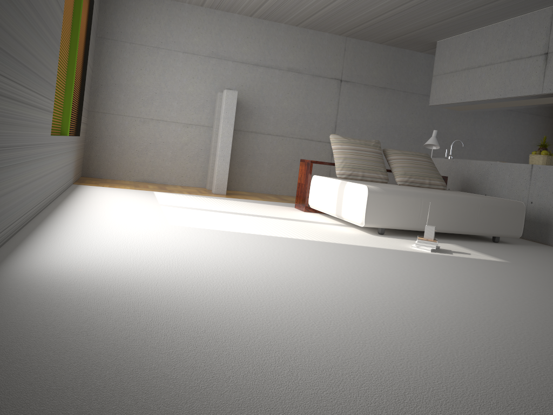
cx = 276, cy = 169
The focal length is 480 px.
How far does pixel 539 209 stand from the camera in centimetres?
624

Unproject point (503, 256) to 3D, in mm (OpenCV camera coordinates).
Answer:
(2243, 860, 4716)

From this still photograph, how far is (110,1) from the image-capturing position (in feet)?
25.8

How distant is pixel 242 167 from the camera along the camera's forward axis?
8.71 m

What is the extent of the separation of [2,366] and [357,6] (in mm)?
6982

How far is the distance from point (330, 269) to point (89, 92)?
230 inches

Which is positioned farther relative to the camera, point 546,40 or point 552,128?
point 552,128

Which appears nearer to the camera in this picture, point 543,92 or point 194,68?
point 543,92

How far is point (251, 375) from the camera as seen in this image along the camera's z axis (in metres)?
1.56

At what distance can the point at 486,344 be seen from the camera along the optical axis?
2.12 metres

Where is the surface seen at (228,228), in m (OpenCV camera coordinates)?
(-0.45, 0.55, 4.41)

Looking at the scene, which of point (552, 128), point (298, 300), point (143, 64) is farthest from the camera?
point (552, 128)

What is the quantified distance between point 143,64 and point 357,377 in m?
7.36

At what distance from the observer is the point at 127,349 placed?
5.40 ft

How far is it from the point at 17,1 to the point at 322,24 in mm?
6579

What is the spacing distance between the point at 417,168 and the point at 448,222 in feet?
4.68

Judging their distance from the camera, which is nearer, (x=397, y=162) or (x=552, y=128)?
(x=397, y=162)

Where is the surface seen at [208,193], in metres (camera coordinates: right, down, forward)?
(-1.09, 0.38, 7.63)

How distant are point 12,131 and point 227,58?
19.8ft

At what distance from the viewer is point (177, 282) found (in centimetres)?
252

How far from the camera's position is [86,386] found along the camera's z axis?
1.38 metres

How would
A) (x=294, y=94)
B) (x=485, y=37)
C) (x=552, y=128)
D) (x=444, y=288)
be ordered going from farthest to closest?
1. (x=552, y=128)
2. (x=294, y=94)
3. (x=485, y=37)
4. (x=444, y=288)

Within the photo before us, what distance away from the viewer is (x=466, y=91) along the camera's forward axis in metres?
7.84
